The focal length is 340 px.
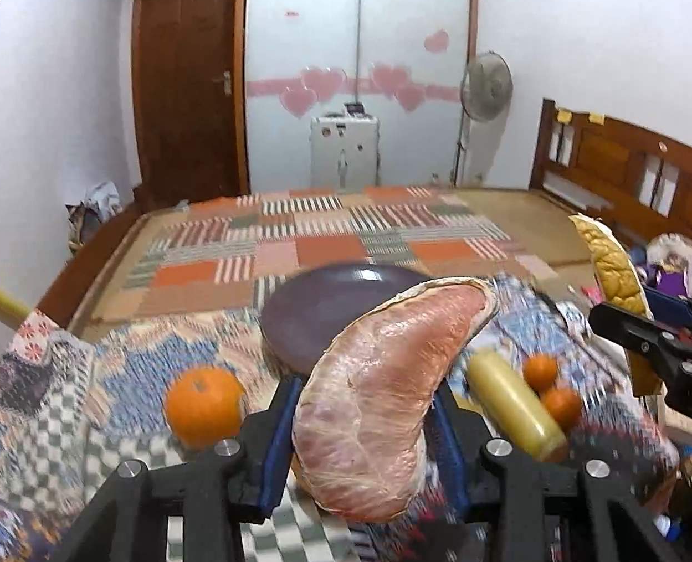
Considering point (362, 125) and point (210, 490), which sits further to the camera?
point (362, 125)

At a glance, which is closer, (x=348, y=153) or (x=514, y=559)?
(x=514, y=559)

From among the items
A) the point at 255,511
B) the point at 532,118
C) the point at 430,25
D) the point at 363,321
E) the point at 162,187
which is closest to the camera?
the point at 255,511

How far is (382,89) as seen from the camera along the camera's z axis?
6.361 feet

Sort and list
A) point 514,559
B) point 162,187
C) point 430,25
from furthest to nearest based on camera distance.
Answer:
1. point 162,187
2. point 430,25
3. point 514,559

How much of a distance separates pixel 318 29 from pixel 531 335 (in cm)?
212.9

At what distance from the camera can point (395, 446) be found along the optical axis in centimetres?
8.9

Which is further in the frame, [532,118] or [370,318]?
[532,118]

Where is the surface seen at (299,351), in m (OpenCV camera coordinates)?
(-0.041, 0.061, 0.291)

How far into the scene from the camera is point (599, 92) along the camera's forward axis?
1034mm

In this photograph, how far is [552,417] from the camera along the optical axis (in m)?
0.21

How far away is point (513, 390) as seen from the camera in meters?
0.23

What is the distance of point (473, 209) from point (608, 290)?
47.21 inches

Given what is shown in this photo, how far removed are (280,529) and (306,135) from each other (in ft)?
7.04

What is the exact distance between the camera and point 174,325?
0.35 m

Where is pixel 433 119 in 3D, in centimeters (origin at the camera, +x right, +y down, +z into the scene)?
(58.1, -111.1, 208.8)

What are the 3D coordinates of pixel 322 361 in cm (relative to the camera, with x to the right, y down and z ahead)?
(-0.8, 2.6, 10.8)

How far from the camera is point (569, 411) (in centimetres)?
20.4

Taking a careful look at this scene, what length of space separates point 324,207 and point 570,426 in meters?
1.10

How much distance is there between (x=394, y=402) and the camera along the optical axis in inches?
3.87

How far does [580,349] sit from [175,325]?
449 millimetres

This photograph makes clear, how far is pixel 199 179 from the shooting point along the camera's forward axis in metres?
2.53

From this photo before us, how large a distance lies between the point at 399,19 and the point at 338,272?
214.5cm
